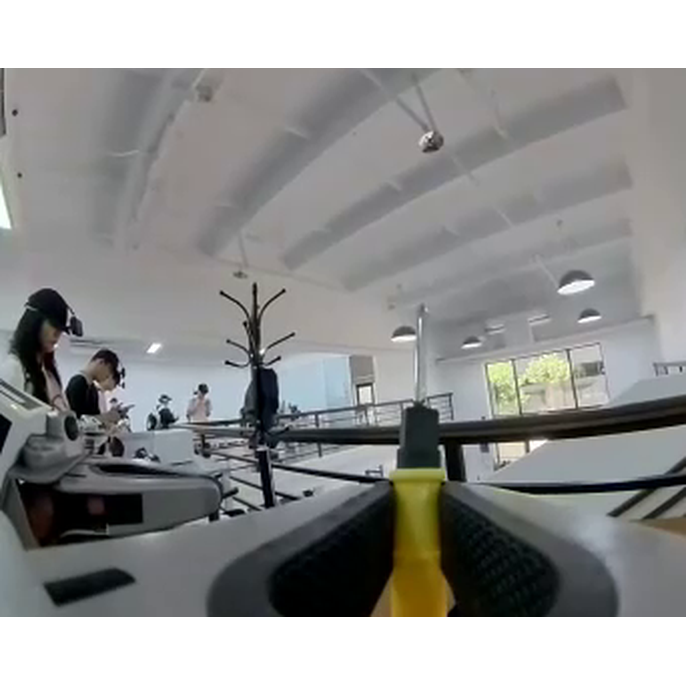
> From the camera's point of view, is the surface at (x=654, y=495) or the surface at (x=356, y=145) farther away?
The surface at (x=356, y=145)
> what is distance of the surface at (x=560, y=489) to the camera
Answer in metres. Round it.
Approx. 0.8 metres
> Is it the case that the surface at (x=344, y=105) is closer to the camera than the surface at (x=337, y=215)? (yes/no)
Yes
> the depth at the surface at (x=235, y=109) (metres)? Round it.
Approx. 2.6 metres
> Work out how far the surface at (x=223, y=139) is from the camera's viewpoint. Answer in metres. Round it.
Approx. 3.0 metres
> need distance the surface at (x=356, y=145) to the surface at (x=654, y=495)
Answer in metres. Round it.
Approx. 4.6 metres
